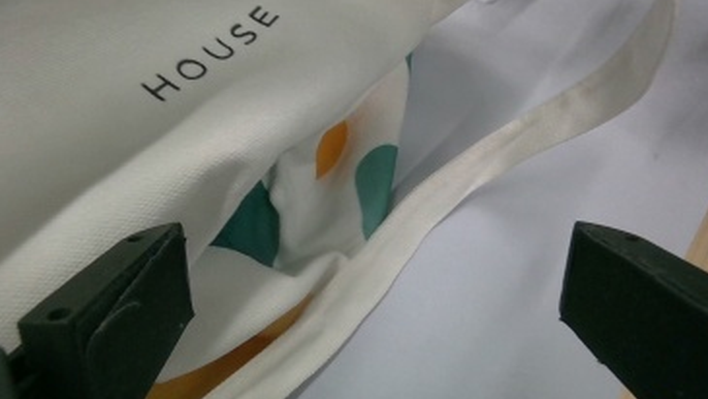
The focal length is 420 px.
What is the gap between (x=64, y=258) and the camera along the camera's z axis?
82 mm

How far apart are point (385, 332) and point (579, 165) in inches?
6.12

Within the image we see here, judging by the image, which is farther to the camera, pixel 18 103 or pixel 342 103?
pixel 342 103

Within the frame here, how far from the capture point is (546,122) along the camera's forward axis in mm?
198

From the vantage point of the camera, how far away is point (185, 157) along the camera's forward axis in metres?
0.11

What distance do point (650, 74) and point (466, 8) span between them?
19.2 cm

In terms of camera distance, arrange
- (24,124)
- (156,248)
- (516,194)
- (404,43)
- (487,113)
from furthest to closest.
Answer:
(487,113) > (516,194) > (404,43) > (24,124) > (156,248)

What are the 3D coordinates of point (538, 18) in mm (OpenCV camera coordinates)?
(135, -134, 320)

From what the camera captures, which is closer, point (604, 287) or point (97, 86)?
point (604, 287)

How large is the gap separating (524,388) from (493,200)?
0.09 metres

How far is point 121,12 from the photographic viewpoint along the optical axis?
131 mm

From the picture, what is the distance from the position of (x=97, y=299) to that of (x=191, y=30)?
0.10m

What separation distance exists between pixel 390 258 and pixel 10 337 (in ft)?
0.48

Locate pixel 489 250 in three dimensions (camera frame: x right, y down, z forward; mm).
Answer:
(68, 26, 214)

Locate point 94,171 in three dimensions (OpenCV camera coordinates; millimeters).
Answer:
(-66, -7, 104)

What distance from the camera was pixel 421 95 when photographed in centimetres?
26.4

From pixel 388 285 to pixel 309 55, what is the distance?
4.25 inches

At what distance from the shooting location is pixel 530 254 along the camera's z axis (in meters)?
0.22

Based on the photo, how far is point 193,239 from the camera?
0.10 metres

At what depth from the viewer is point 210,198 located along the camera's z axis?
0.11 meters

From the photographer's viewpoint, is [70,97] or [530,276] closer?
[70,97]

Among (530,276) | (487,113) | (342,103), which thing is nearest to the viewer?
(342,103)

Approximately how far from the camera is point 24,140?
4.10 inches
